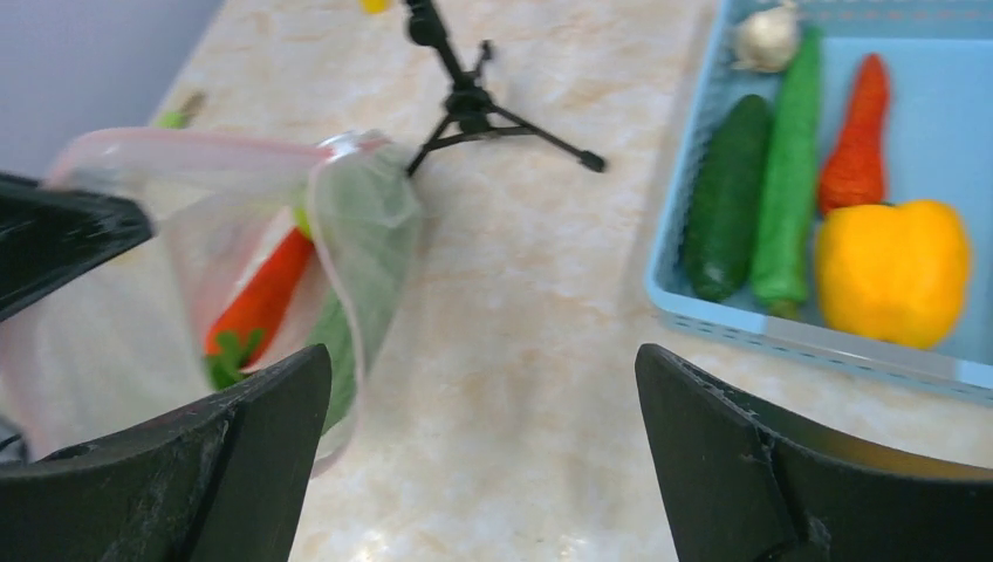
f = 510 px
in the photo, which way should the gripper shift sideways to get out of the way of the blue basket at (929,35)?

Left

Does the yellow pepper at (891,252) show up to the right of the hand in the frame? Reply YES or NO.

YES

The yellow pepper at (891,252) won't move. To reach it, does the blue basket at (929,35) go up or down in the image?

Down

